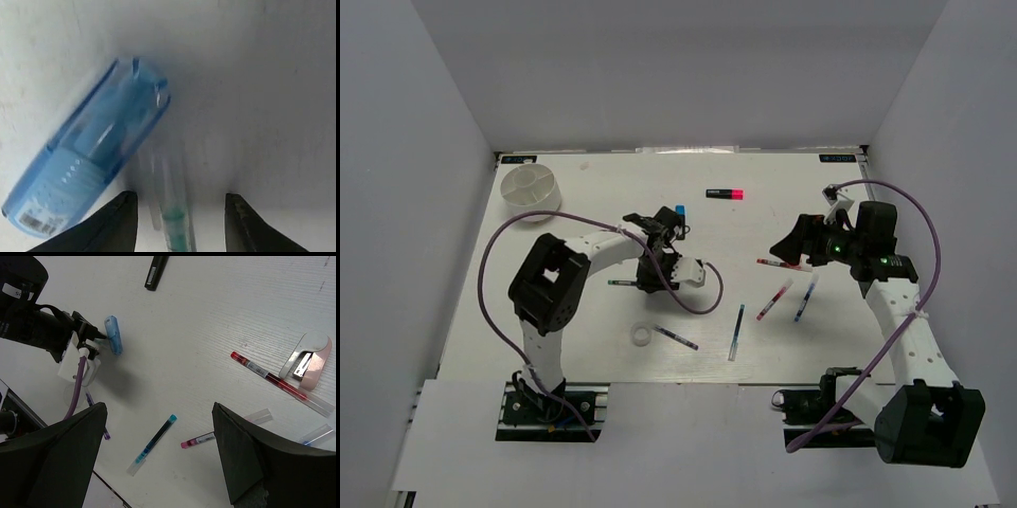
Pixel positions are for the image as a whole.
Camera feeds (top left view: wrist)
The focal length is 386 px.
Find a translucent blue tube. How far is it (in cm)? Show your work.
Location: (86, 161)
Opposite edges: (60, 126), (118, 173)
Apparent size = √((118 - 60)² + (173 - 126)²) = 75 px
Actual size ≈ 2.4 cm
Depth = focal length · actual size / apparent size = 386 · 2.4 / 75 = 12.4 cm
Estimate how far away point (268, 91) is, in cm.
12.0
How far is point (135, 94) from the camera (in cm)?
11.2
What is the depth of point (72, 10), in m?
0.107
